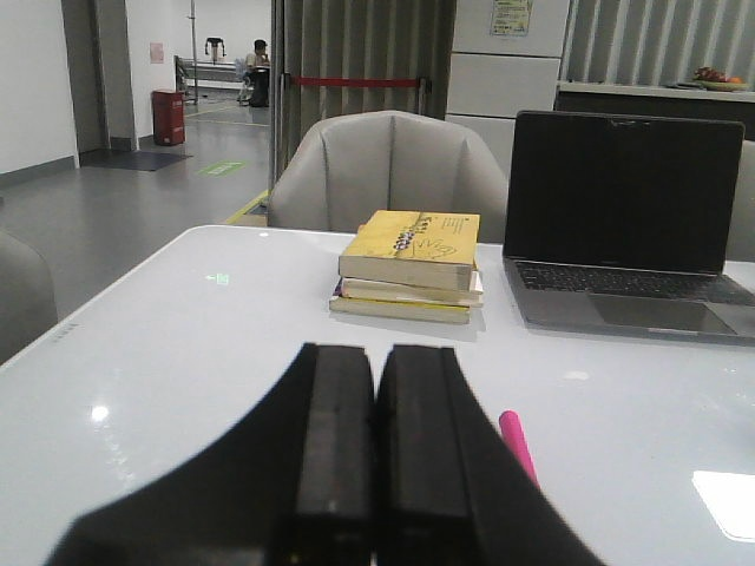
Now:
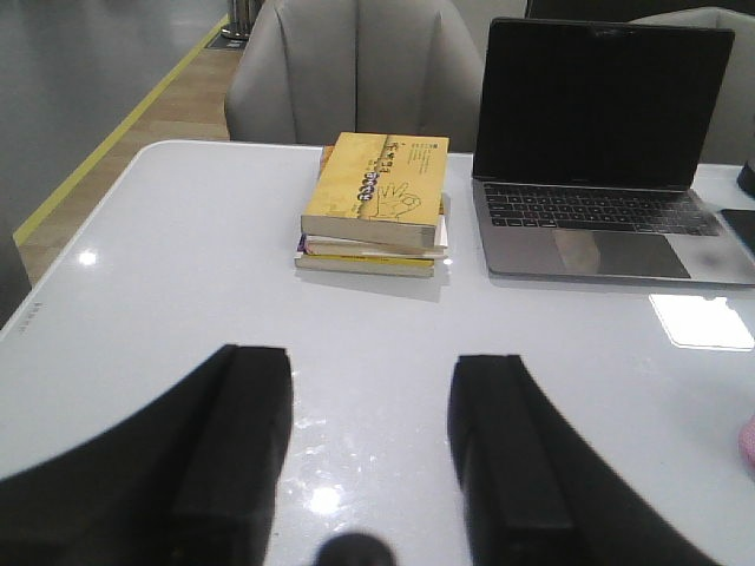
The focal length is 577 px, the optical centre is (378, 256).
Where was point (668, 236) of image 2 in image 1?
[706, 304]
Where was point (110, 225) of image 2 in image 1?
[152, 275]
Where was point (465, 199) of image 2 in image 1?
[497, 273]
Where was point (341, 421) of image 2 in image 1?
hidden
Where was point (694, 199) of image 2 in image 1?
[728, 281]
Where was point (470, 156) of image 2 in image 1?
[499, 245]
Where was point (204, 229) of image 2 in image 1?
[242, 282]
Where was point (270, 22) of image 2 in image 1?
[314, 143]
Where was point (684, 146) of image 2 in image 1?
[710, 231]
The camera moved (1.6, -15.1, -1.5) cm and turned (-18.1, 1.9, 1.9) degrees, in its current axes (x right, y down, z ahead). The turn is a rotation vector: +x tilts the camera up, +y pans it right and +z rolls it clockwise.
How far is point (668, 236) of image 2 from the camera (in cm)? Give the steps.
Match in image 1: (706, 304)
Lens distortion: small
Corrected for the turn = (706, 304) rotated by (18.1, -1.9, -1.9) degrees = (688, 109)
Parallax in y = 109 - 236 = -127 px
Pixels from centre = 109 - 256 = -147 px
Depth = (focal length · move down - pixels from centre · move ahead) / parallax = (577 · (-15.1) - (-147) · (-1.5)) / (-127) = (-8712.7 - 220.5) / (-127) = -8933.2 / (-127) = 70.3 cm
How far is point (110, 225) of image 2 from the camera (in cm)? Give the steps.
Match in image 1: (152, 275)
Lens distortion: small
Corrected for the turn = (152, 275) rotated by (18.1, -1.9, -1.9) degrees = (118, 96)
Parallax in y = 96 - 225 = -129 px
Pixels from centre = 96 - 256 = -160 px
Depth = (focal length · move down - pixels from centre · move ahead) / parallax = (577 · (-15.1) - (-160) · (-1.5)) / (-129) = (-8712.7 - 240) / (-129) = -8952.7 / (-129) = 69.4 cm
